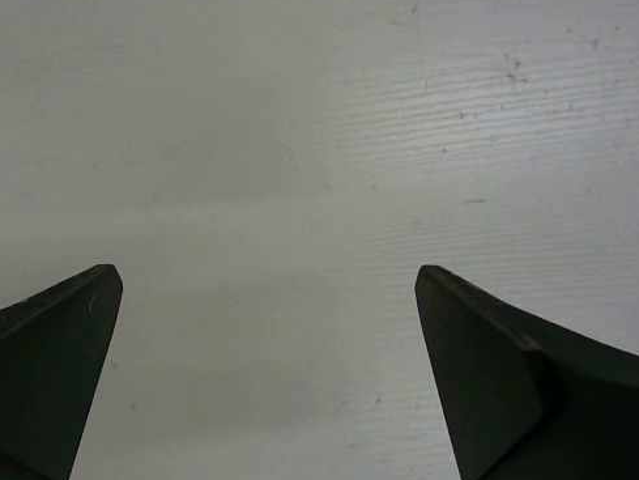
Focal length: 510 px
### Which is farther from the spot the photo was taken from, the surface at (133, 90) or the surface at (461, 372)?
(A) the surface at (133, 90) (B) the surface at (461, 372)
A

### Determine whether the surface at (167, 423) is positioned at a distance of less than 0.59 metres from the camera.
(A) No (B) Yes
B

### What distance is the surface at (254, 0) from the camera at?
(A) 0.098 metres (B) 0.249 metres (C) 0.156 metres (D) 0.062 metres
B

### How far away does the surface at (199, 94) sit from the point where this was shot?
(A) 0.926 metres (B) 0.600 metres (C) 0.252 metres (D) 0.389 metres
C

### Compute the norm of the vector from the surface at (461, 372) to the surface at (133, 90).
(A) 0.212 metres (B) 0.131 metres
A

